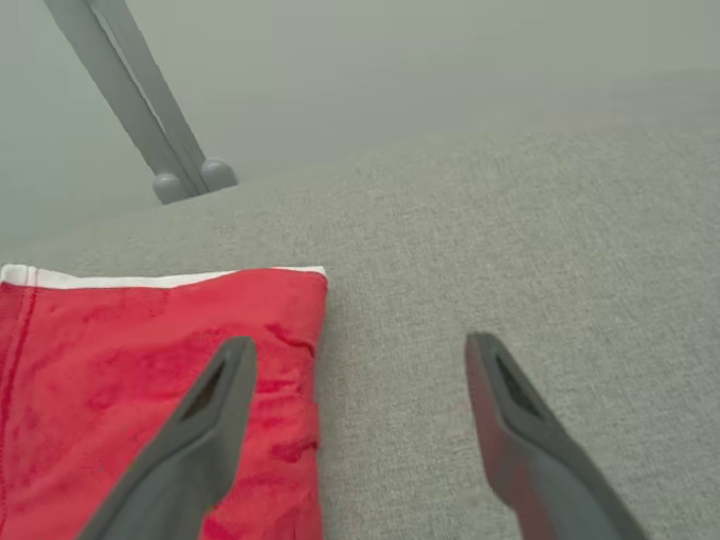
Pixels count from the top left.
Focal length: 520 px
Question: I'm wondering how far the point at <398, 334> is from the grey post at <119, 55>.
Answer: Approximately 20.6 inches.

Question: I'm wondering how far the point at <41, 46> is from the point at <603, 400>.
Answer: Approximately 25.8 inches.

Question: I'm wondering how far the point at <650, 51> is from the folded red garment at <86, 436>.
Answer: Approximately 28.0 inches.

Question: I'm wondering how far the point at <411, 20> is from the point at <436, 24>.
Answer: Approximately 1.2 inches.

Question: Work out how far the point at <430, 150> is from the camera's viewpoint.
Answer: The point at <430, 150> sits about 15.1 inches away.

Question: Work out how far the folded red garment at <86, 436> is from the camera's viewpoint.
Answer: That's 8.3 inches.

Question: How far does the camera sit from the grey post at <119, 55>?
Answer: It's about 23.5 inches away.

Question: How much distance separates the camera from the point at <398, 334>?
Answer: Looks like 10.3 inches.

